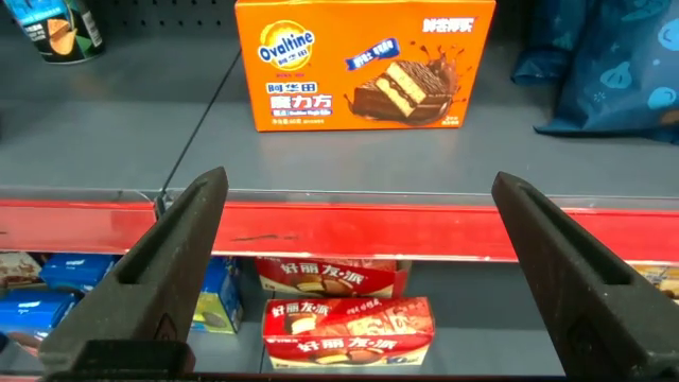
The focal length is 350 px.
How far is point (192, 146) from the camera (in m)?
0.280
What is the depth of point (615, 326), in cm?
6.8
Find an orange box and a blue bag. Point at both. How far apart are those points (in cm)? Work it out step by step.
Orange box: at (365, 64), depth ~ 25.3 cm
Blue bag: at (605, 58), depth ~ 25.3 cm
Difference across the image ~ 17.7 cm
Depth difference = 25.3 - 25.3 = 0.0 cm
Total distance = sqrt(difference across the image**2 + depth difference**2) = sqrt(17.7**2 + 0.0**2) = 17.7 cm
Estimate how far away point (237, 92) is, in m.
0.342
